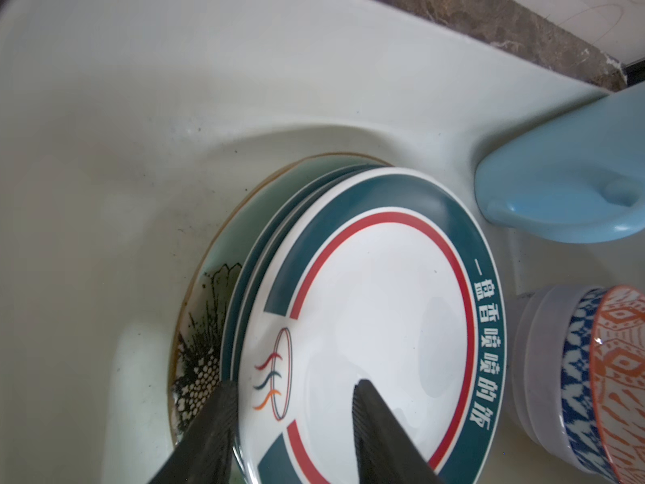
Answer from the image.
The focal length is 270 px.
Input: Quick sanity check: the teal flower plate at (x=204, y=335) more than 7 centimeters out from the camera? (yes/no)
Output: Yes.
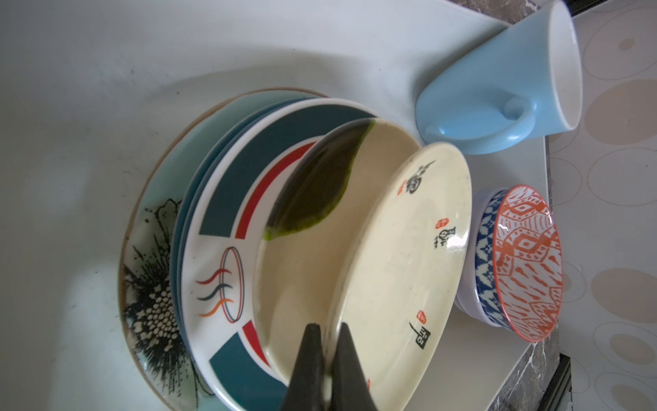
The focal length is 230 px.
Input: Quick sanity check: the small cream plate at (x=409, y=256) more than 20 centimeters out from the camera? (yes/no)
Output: No.
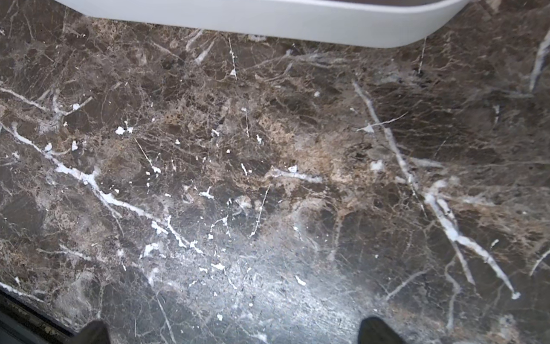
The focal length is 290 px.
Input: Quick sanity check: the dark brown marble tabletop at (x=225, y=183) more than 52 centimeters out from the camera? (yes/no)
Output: No.
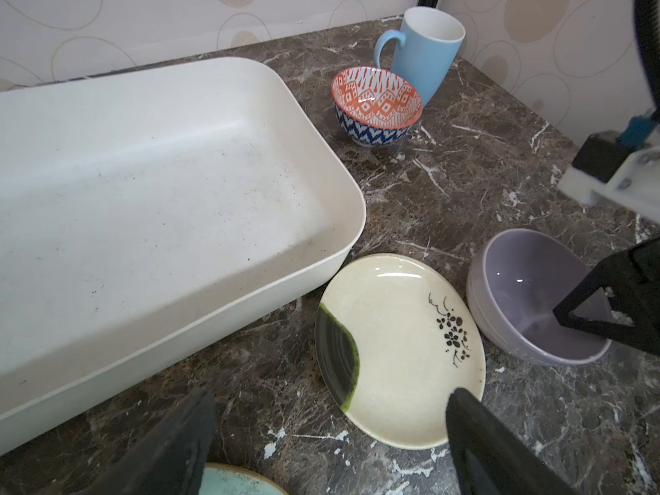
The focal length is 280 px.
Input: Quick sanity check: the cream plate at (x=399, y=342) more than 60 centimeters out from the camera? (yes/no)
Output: No.
